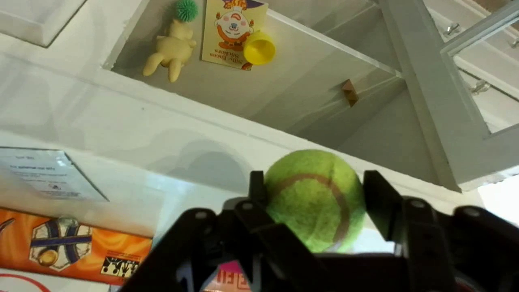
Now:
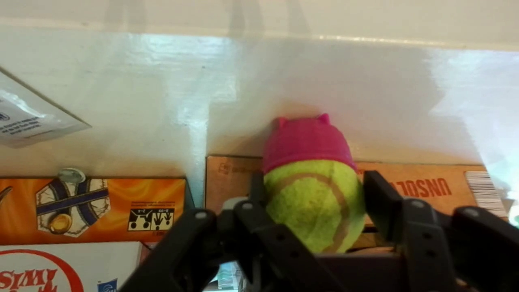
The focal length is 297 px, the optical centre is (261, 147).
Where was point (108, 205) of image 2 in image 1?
[89, 249]
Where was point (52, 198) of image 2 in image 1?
[45, 235]
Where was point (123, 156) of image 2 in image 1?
[117, 218]
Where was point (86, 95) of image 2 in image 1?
[122, 189]
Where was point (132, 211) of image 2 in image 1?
[107, 257]
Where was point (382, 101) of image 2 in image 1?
hidden
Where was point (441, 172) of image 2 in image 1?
hidden
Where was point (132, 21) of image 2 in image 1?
[174, 170]
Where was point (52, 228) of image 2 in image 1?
[41, 260]
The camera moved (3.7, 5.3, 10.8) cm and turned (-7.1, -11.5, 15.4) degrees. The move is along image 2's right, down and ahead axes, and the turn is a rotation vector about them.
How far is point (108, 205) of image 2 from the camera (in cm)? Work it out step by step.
In image 1: (89, 249)
Lens distortion: small
Without the rotation = (89, 249) rotated by (7.1, 11.5, -15.4) degrees = (189, 233)
Disparity in x = 189 - 108 = 81 px
Pixels from centre = 189 - 261 = -72 px
Depth = (focal length * move right - pixels from centre * move ahead) / disparity = (297 * 3.7 - (-72) * 10.8) / 81 = (1098.9 - (-777.6)) / 81 = 1876.5 / 81 = 23.2 cm
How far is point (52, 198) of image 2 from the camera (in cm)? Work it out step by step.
In image 1: (45, 235)
Lens distortion: small
Without the rotation = (45, 235) rotated by (7.1, 11.5, -15.4) degrees = (152, 229)
Disparity in x = 152 - 52 = 100 px
Pixels from centre = 152 - 261 = -109 px
Depth = (focal length * move right - pixels from centre * move ahead) / disparity = (297 * 3.7 - (-109) * 10.8) / 100 = (1098.9 - (-1177.2)) / 100 = 2276.1 / 100 = 22.8 cm
